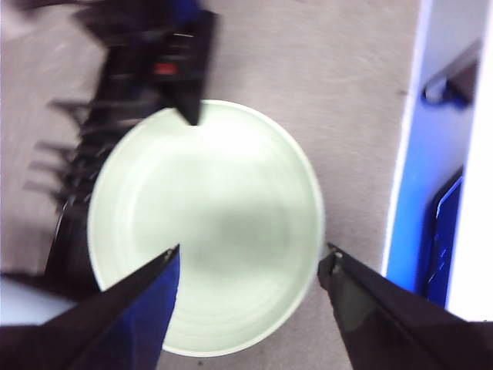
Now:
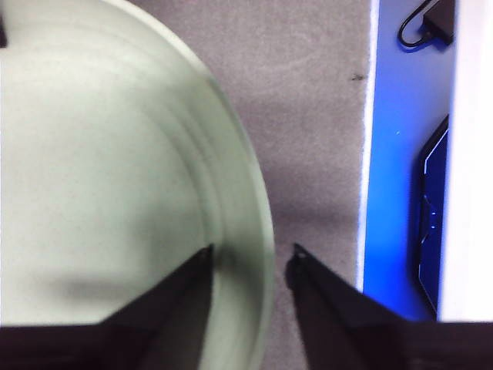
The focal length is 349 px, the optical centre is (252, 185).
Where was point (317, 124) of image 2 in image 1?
[365, 124]
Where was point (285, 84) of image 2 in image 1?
[343, 92]
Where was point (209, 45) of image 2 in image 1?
[285, 59]
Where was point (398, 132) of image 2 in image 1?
[415, 177]
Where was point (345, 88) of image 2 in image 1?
[390, 99]
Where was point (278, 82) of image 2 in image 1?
[337, 91]
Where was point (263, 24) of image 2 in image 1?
[331, 47]
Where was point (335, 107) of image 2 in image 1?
[381, 112]
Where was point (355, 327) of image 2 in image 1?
on the gripper
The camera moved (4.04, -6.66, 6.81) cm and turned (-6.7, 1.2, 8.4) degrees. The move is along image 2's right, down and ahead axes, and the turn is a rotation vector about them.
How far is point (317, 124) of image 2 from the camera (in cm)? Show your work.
Same point in image 1: (365, 124)
Lens distortion: small
With the camera's turn undone = (365, 124) rotated by (6.7, -1.2, -8.4) degrees = (347, 66)
Shift in y = 66 - 124 = -58 px
Pixels from centre = 66 - 185 = -119 px
Depth = (focal length * move down - pixels from centre * move ahead) / shift = (349 * (-6.66) - (-119) * 6.81) / (-58) = (-2324.34 - (-810.39)) / (-58) = -1513.95 / (-58) = 26.1 cm
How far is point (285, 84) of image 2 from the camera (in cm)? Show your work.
Same point in image 1: (343, 92)
Lens distortion: small
With the camera's turn undone = (343, 92) rotated by (6.7, -1.2, -8.4) degrees = (321, 35)
Shift in y = 35 - 84 = -49 px
Pixels from centre = 35 - 185 = -150 px
Depth = (focal length * move down - pixels from centre * move ahead) / shift = (349 * (-6.66) - (-150) * 6.81) / (-49) = (-2324.34 - (-1021.5)) / (-49) = -1302.84 / (-49) = 26.6 cm
